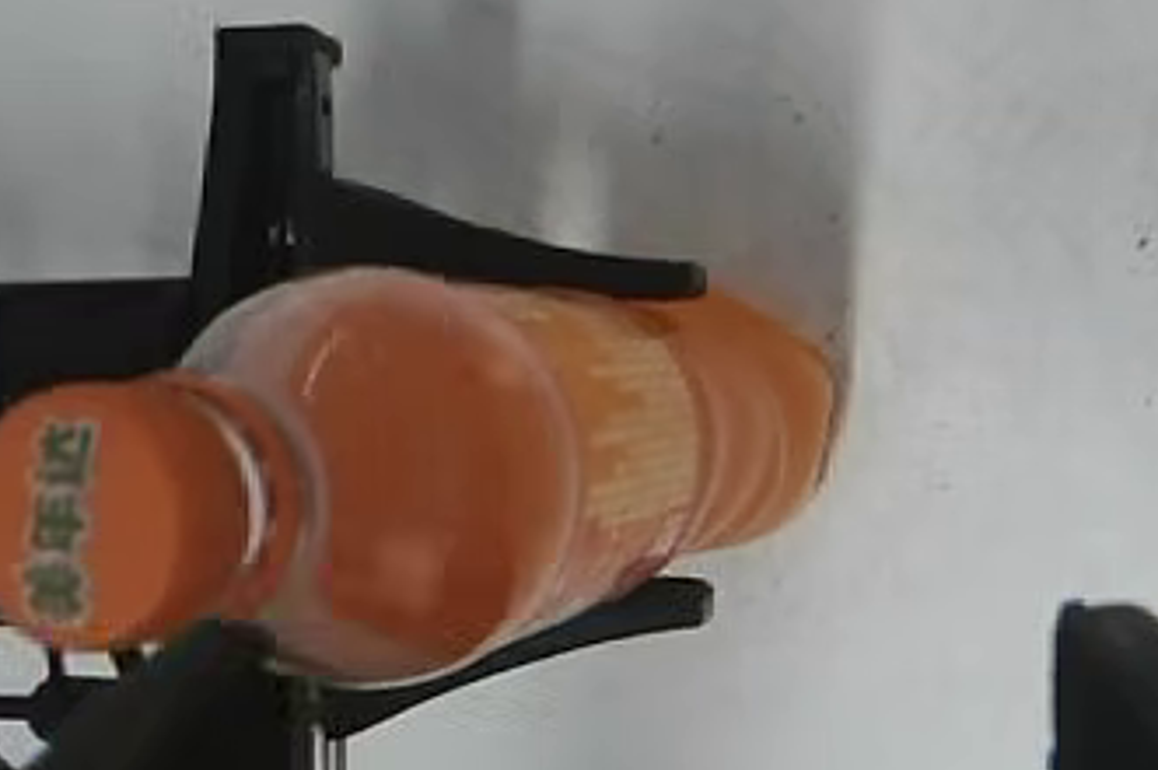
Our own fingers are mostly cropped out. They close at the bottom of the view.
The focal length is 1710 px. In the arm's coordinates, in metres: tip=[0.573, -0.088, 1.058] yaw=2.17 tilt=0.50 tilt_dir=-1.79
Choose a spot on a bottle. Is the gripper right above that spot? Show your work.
Bottle: pixel (393, 467)
Spot straight below the gripper: (1069, 418)
Offset right in the picture ~ -0.060 m
Offset up in the picture ~ 0.010 m, ignoring height (the point only appears below the landing spot because of the viewpoint)
Picture right, in the arm's axes = (cos(yaw), sin(yaw)) = (cos(2.17), sin(2.17)) = (-0.564, 0.826)
Picture up, in the arm's axes = (-sin(yaw), cos(yaw)) = (-0.826, -0.564)
Move = offset right * picture right + offset up * picture up = -0.060 * (-0.564, 0.826) + 0.010 * (-0.826, -0.564) = (0.026, -0.055) m
Target = tip + move = (0.573, -0.088) + (0.026, -0.055) = (0.599, -0.143) m
Length of the move = sqrt(0.026**2 + (-0.055)**2) = 0.061 m
Lined up (within 0.02 m)? 0.061 >= 0.02, so no
